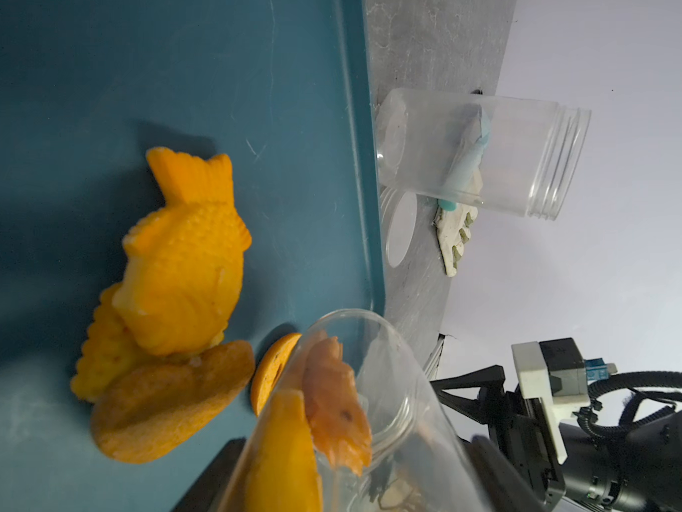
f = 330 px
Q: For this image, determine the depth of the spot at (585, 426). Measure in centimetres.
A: 26.4 centimetres
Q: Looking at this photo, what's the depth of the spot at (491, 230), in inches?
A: 28.5 inches
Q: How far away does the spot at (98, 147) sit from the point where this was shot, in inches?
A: 3.5 inches
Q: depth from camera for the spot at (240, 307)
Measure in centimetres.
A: 14.9 centimetres
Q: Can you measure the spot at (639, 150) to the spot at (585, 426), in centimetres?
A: 54.4 centimetres
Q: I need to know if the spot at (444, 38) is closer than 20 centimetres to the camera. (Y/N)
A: N
